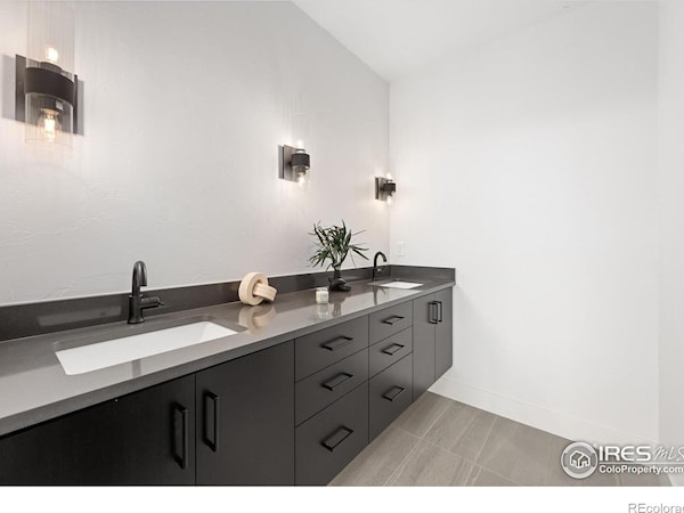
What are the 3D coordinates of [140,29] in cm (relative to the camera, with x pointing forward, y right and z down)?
(125, -84, -95)

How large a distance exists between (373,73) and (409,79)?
334 mm

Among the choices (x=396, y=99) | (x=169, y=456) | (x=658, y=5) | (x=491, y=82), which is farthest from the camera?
(x=396, y=99)

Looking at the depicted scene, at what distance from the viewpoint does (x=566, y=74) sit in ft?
6.59

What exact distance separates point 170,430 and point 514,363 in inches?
88.1

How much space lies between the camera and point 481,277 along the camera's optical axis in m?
2.34

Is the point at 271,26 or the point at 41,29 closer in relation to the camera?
the point at 41,29

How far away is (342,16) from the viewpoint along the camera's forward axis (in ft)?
6.67

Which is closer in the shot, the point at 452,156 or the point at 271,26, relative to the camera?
the point at 271,26

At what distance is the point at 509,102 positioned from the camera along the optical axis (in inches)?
87.5

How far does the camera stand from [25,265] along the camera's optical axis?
0.97 m

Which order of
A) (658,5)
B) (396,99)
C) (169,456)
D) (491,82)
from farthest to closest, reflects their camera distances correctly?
(396,99) > (491,82) > (658,5) > (169,456)

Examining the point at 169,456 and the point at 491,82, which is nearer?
the point at 169,456

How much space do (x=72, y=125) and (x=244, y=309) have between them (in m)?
0.95

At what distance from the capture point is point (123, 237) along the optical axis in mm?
1201

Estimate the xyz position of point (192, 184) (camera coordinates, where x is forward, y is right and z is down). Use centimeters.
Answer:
(142, -71, -34)

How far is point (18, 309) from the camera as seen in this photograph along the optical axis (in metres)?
0.95

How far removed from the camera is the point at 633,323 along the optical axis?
1.80 m

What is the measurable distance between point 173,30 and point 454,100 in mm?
2028

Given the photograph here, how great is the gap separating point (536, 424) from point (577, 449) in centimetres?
24

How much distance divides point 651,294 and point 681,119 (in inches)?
37.8

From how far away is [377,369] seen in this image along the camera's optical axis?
5.06 ft

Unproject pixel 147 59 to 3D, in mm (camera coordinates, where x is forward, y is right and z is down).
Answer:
(1268, -827, -836)
